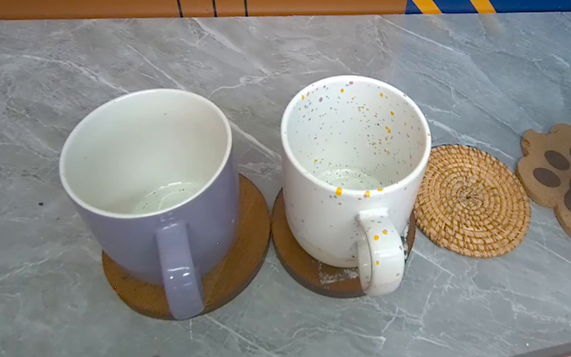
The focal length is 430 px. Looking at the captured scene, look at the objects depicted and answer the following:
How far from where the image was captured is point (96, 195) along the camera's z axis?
0.285 m

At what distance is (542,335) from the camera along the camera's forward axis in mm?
282

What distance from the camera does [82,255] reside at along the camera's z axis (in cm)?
33.9

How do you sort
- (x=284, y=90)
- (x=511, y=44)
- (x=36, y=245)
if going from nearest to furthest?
1. (x=36, y=245)
2. (x=284, y=90)
3. (x=511, y=44)

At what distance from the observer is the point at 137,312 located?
0.313 metres

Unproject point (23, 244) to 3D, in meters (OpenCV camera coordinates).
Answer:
(-0.169, 0.039, 0.347)

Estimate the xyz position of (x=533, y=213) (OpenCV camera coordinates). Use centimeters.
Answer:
(21.0, 2.9, 33.8)

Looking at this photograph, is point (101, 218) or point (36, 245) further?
point (36, 245)

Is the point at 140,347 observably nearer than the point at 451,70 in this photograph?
Yes

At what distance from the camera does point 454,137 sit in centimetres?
39.1

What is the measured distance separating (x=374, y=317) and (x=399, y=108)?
5.27 inches

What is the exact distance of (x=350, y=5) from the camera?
53.3 cm

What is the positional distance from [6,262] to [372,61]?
0.340 m

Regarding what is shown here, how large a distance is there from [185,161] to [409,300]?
0.180 m

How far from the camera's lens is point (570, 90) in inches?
16.76

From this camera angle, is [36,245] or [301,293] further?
[36,245]

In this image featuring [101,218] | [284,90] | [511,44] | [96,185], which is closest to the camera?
[101,218]

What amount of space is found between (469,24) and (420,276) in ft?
1.105

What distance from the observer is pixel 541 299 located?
29.6cm

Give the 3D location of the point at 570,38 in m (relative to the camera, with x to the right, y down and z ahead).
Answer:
(0.363, -0.167, 0.482)

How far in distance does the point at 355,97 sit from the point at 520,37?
330mm

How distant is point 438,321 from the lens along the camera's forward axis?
0.964ft

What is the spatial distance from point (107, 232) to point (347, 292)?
14.8 centimetres
